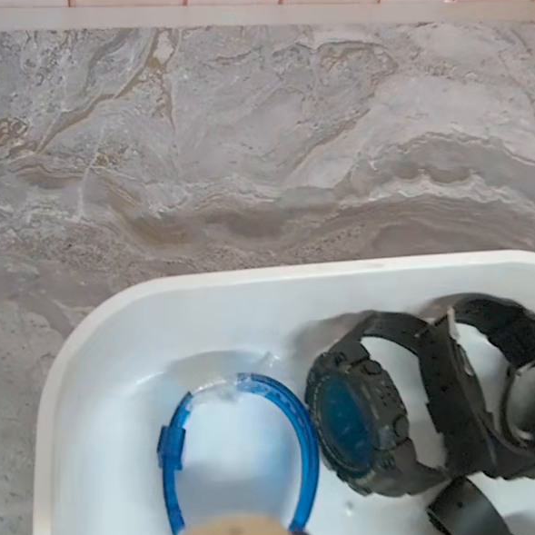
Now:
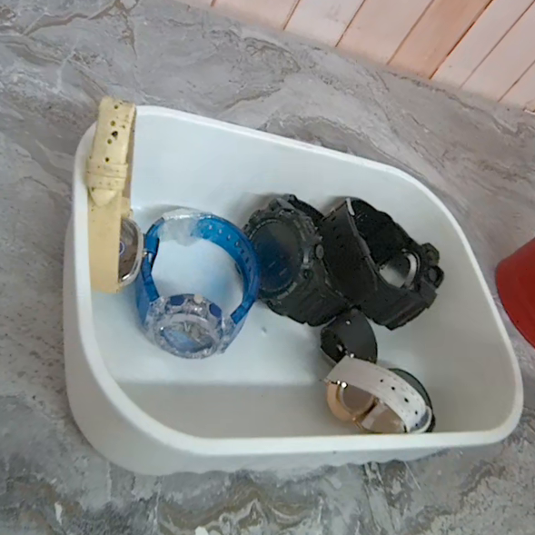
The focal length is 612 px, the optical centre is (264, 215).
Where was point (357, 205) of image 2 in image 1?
[468, 308]
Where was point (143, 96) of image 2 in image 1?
[185, 188]
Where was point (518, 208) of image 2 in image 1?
out of view
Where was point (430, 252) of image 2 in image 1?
out of view
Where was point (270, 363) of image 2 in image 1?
out of view
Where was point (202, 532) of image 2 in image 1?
out of view
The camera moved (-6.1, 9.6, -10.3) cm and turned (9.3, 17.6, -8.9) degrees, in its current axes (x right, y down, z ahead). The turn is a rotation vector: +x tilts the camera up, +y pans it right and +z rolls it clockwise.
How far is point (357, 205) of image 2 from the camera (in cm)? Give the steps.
Match in image 1: (468, 308)
Lens distortion: small, but non-square pixels can throw off triangulation
Estimated depth ≈ 38.2 cm
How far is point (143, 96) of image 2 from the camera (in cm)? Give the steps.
Match in image 1: (185, 188)
Lens distortion: small, but non-square pixels can throw off triangulation
Estimated depth ≈ 40.1 cm
